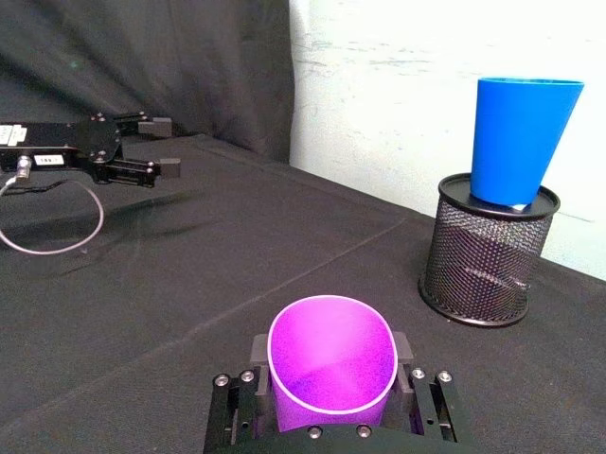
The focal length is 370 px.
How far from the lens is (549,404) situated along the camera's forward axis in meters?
0.226

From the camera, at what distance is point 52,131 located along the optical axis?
341mm

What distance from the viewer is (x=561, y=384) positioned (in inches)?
9.41

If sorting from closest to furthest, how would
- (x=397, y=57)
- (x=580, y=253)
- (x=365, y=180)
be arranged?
1. (x=580, y=253)
2. (x=397, y=57)
3. (x=365, y=180)

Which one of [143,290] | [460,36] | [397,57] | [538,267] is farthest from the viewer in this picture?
[397,57]

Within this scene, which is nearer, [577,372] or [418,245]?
[577,372]

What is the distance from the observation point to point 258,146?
88.0 cm

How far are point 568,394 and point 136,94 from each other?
0.808m

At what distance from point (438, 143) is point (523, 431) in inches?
23.96

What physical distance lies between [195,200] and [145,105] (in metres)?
0.372

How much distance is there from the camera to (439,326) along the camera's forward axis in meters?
0.290

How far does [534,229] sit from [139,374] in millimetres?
283

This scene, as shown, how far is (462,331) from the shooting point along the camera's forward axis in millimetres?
284

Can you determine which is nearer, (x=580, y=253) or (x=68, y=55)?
(x=580, y=253)

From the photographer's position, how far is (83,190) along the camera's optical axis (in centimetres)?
54.4

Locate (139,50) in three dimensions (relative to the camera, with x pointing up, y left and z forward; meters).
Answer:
(0.341, 0.314, 0.712)

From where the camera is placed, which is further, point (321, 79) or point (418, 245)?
point (321, 79)

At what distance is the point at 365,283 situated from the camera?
0.343 meters

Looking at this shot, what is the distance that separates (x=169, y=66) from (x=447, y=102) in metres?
0.552

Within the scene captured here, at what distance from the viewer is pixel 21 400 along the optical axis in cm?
22.8

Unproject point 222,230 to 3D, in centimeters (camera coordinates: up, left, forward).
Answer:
(-0.3, 9.4, 43.8)

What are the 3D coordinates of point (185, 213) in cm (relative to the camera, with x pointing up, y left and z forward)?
(1.8, 15.1, 47.8)
